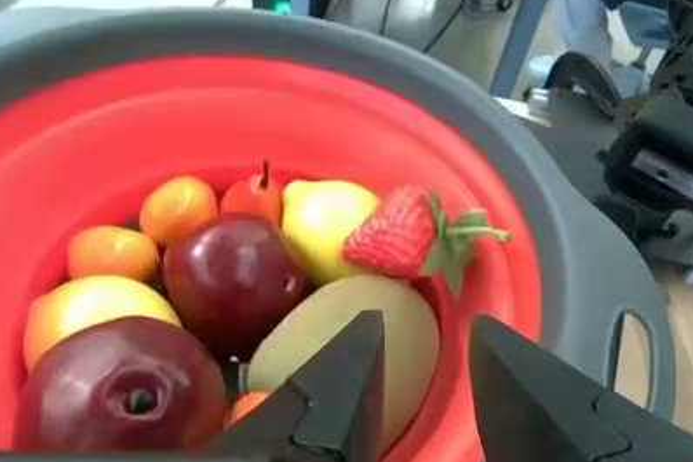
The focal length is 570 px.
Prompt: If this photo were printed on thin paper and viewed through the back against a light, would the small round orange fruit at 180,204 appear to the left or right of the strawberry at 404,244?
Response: right

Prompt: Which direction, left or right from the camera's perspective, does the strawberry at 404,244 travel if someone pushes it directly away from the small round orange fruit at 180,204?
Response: right

